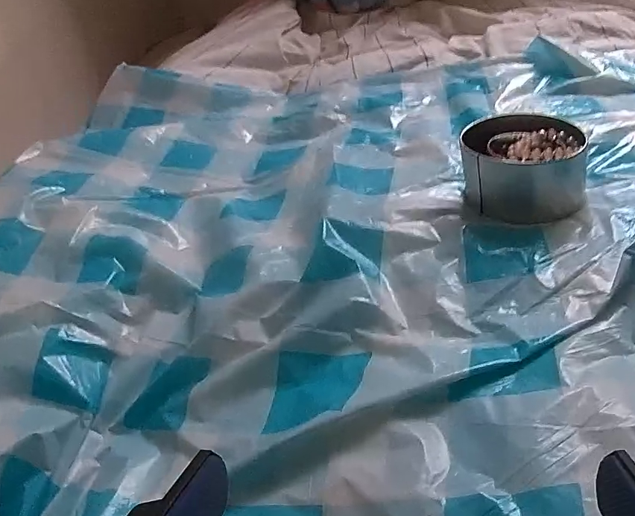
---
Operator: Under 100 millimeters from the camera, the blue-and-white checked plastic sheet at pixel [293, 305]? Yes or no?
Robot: No.
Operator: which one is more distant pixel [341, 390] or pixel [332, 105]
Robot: My answer is pixel [332, 105].
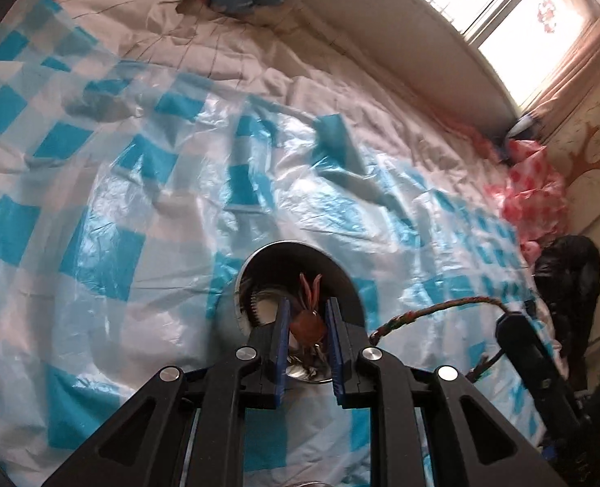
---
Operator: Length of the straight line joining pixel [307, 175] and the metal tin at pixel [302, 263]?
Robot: About 154 millimeters apart.
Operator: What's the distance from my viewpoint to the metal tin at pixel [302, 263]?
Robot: About 186 millimeters.
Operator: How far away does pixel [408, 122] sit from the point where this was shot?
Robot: It's about 585 millimeters away.
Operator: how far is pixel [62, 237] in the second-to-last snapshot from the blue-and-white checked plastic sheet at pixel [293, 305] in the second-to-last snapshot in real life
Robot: 229 millimeters
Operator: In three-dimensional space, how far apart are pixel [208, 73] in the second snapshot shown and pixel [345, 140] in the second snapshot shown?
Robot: I'd say 247 millimeters.
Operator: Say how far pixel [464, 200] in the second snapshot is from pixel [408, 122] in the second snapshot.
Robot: Roughly 262 millimeters.
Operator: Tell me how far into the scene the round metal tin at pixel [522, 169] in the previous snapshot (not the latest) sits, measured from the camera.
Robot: I'd estimate 287 millimeters.
